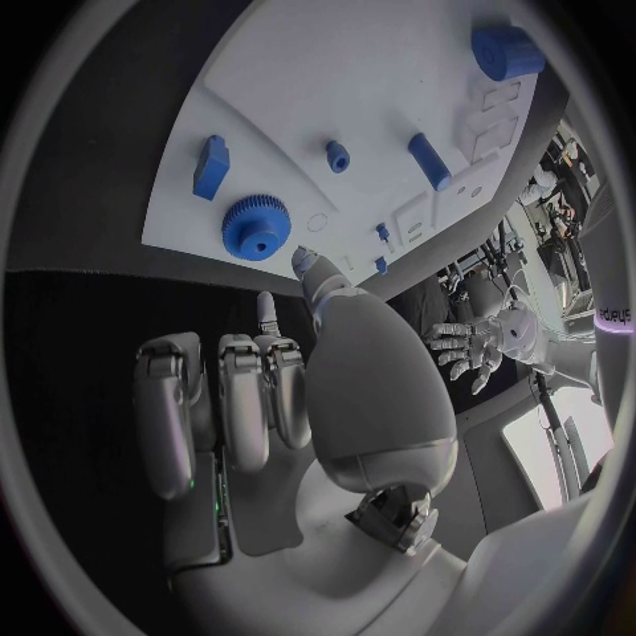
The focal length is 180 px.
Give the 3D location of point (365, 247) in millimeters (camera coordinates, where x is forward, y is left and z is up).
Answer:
(250, -77, 83)

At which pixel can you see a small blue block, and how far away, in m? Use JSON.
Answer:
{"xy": [211, 166], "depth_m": 0.066}

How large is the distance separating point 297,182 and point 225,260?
95 mm

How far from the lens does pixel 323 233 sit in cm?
19.0

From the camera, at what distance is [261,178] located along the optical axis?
0.107 m

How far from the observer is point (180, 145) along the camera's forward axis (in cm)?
6.2

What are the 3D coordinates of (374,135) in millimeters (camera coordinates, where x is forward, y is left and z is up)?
(89, -40, 95)

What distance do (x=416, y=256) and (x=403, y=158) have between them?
328 mm

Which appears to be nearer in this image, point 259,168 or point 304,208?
point 259,168

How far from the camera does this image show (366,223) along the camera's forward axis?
200mm

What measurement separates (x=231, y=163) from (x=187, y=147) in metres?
0.029

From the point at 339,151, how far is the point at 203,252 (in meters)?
0.132

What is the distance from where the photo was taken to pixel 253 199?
0.116 m

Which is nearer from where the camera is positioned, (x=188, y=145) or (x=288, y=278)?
(x=188, y=145)

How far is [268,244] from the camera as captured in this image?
0.142 meters

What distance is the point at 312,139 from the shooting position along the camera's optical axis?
0.083 meters

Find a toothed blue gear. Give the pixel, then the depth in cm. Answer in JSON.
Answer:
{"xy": [253, 227], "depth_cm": 12.5}

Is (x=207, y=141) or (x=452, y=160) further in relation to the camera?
(x=452, y=160)

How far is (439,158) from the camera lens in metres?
0.087
